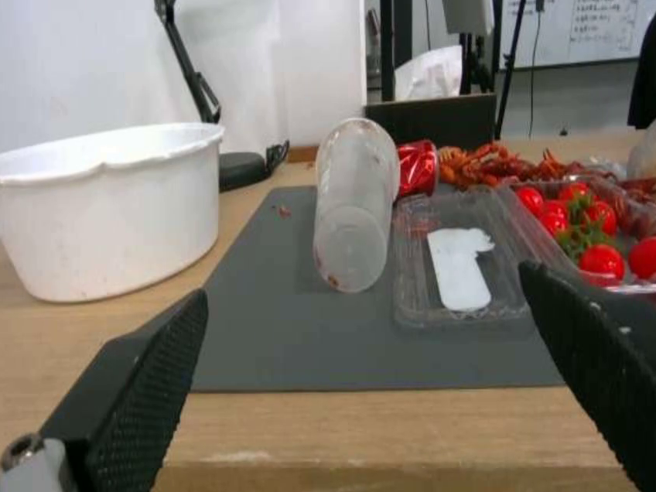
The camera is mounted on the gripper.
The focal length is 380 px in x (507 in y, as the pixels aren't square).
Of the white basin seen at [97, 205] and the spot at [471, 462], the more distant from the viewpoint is the white basin seen at [97, 205].
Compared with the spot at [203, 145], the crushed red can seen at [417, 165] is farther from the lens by 10.2 cm.
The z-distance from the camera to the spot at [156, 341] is 8.9 cm.
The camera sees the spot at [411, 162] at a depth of 44.9 cm.
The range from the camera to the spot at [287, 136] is 79.4 cm.
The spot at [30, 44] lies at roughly 78.2 cm from the camera.
